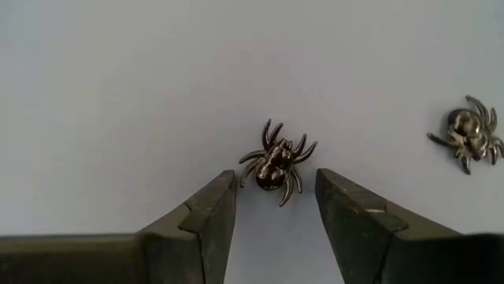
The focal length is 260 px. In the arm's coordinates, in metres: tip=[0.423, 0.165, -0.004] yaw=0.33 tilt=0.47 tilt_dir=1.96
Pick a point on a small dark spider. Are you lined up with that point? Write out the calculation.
Small dark spider: pixel (275, 165)
Going straight down, the gripper lands at: (276, 185)
Error right in the image: about -0.002 m
Error up in the image: about 0.008 m
Image right, in the arm's axes = (cos(yaw), sin(yaw)) = (cos(0.33), sin(0.33)) = (0.946, 0.324)
Image up, in the arm's axes = (-sin(yaw), cos(yaw)) = (-0.324, 0.946)
Move = error right * image right + error up * image up = -0.002 * (0.946, 0.324) + 0.008 * (-0.324, 0.946) = (-0.004, 0.007) m
Goal = tip + move = (0.423, 0.165) + (-0.004, 0.007) = (0.419, 0.172) m
Length of the move = sqrt((-0.004)^2 + 0.007^2) = 0.008 m
Lined up (within 0.02 m)? 0.008 < 0.02, so yes
